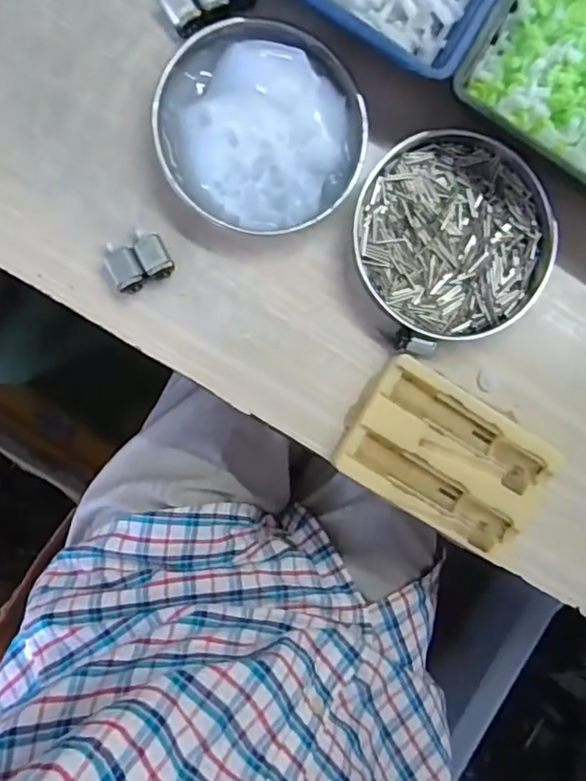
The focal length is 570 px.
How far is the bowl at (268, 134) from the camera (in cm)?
36.1
